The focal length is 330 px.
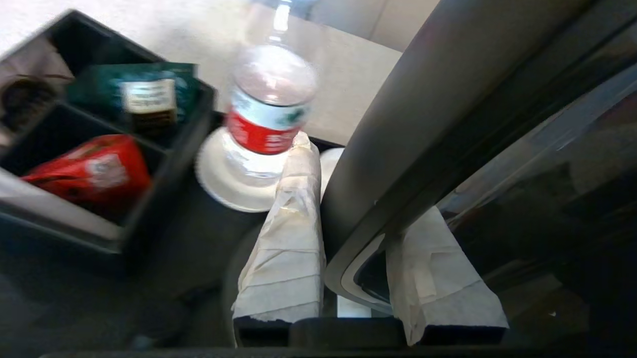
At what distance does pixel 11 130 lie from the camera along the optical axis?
0.221 metres

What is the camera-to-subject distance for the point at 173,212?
27.7cm

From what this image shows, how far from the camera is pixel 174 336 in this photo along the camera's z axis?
22.3 centimetres

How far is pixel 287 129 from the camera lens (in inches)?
9.84

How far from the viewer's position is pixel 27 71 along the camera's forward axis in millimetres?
230

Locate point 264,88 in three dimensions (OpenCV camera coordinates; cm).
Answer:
(-3.6, -6.0, 21.8)

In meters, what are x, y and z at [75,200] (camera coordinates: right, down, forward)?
(-0.174, 0.015, 0.232)

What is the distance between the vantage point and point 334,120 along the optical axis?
411mm

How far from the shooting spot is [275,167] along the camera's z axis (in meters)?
0.285

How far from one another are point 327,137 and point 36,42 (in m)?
0.270

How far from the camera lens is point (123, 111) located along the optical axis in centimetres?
26.4

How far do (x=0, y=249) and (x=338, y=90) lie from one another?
373 millimetres

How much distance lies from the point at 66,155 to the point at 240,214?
133 mm

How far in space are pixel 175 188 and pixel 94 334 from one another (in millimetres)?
116

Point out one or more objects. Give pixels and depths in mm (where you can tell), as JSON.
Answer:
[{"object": "handle", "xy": [401, 163]}, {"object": "box", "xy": [97, 149], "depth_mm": 226}]
